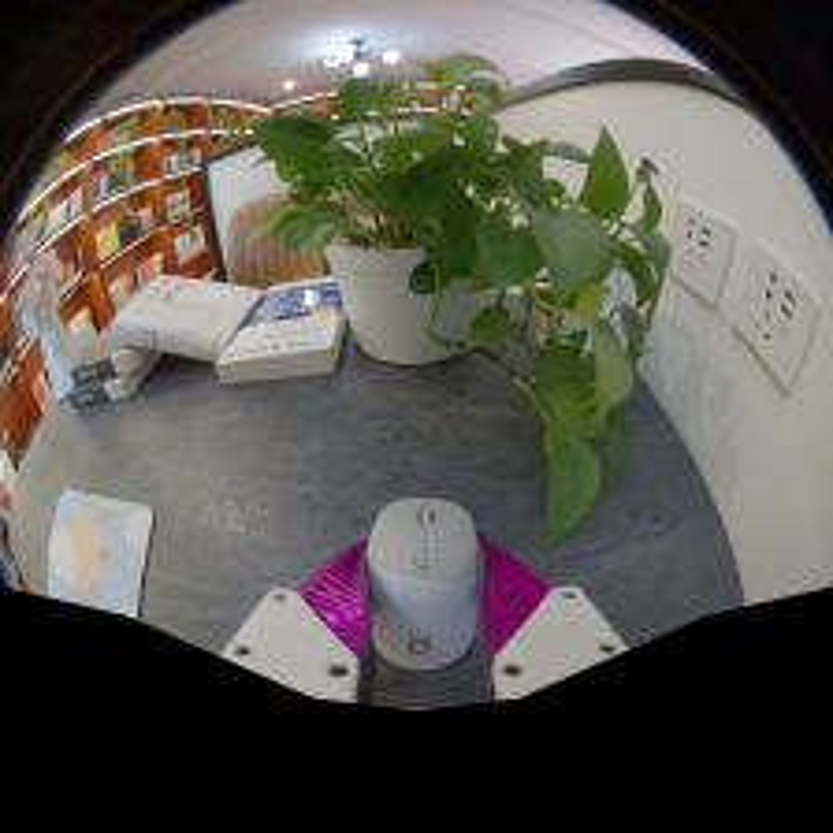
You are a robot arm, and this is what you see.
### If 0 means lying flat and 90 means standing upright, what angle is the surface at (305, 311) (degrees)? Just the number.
1

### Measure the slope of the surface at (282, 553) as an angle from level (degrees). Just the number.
0

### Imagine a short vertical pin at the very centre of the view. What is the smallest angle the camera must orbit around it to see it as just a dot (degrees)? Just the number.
44

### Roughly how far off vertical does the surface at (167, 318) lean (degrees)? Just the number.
68

